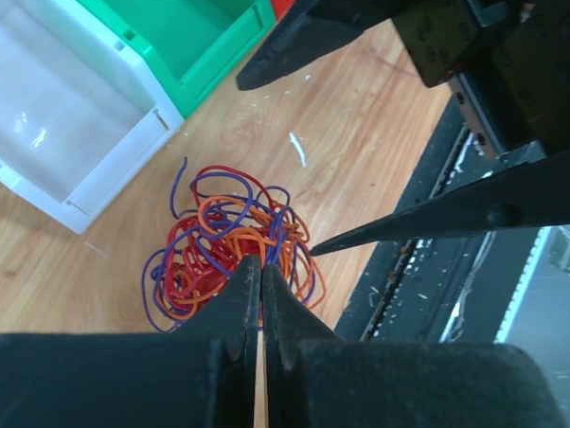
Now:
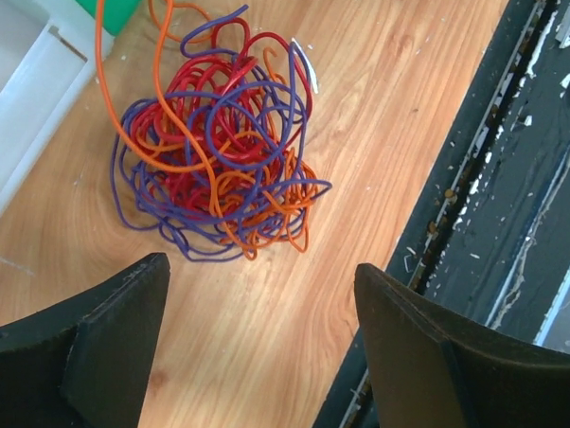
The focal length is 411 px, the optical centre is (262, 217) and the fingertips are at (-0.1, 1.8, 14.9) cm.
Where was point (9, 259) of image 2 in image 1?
[95, 246]
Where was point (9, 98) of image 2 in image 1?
[119, 151]
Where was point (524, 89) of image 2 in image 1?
[454, 179]
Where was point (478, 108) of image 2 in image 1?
[424, 190]
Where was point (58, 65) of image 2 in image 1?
[152, 131]
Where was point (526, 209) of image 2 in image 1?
[464, 266]
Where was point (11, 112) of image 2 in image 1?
[119, 158]
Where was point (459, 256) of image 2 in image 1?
[410, 294]
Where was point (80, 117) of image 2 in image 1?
[155, 166]
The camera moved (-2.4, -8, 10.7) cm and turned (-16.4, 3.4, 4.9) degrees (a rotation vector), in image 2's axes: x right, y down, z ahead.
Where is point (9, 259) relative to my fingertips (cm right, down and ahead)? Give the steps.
In image 1: (95, 246)
Lens distortion: small
With the camera's turn undone = (95, 246) rotated by (16.4, -3.4, -4.9) degrees = (61, 142)
Disparity in y = 142 - 259 = -117 px
Pixels from centre = 142 - 217 = -75 px
Depth = (focal length × move down - pixels from centre × move ahead) / disparity = (411 × (-8) - (-75) × 10.7) / (-117) = (-3288 - (-802.5)) / (-117) = -2485.5 / (-117) = 21.2 cm
Right of the camera ≈ -13.2 cm
Down from the camera ≈ 2.2 cm
From the fingertips = (right, down, depth) - fingertips = (-13.2, 2.2, 21.2) - (-0.1, 1.8, 14.9) = (-13.1, 0.4, 6.3) cm
Between the fingers? no
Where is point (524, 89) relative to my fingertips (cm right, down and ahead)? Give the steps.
In image 1: (454, 179)
Lens distortion: small
With the camera's turn undone = (454, 179) rotated by (16.4, -3.4, -4.9) degrees = (429, 40)
Disparity in x = 429 - 524 = -95 px
Pixels from centre = 429 - 262 = 167 px
Depth = (focal length × move right - pixels from centre × move ahead) / disparity = (411 × (-2.4) - 167 × 10.7) / (-95) = (-986.4 - 1786.9) / (-95) = -2773.3 / (-95) = 29.2 cm
Right of the camera ≈ 18.8 cm
Down from the camera ≈ -9.3 cm
From the fingertips = (right, down, depth) - fingertips = (18.8, -9.3, 29.2) - (-0.1, 1.8, 14.9) = (18.9, -11.1, 14.3) cm
Between the fingers? no
